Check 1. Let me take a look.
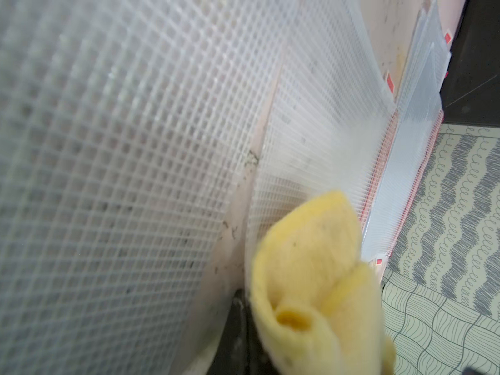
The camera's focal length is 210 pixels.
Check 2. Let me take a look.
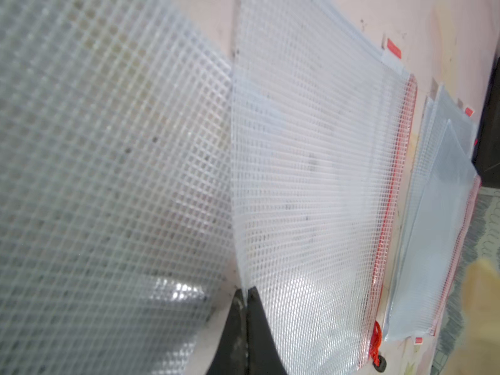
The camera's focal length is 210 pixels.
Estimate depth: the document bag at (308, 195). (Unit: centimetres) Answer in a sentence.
In camera coordinates, the document bag at (308, 195) has a depth of 11.7 centimetres.
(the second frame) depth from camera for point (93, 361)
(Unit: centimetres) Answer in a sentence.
Point (93, 361) appears at a camera distance of 7.0 centimetres.
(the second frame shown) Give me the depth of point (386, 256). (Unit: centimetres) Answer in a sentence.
The z-distance from the camera to point (386, 256) is 20.2 centimetres.
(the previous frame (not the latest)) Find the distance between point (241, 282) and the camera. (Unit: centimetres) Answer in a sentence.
From where the picture was taken, point (241, 282) is about 9.3 centimetres away.
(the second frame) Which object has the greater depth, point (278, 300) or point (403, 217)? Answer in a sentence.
For point (278, 300) versus point (403, 217), the deeper object is point (403, 217).
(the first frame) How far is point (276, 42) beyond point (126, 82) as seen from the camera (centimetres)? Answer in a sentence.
Point (276, 42) is more remote from the camera than point (126, 82) by 2.6 centimetres.
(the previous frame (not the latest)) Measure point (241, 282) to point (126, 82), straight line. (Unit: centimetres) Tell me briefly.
Straight-line distance, point (241, 282) to point (126, 82): 8.1 centimetres.
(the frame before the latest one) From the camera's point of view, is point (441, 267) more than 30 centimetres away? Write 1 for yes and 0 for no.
1
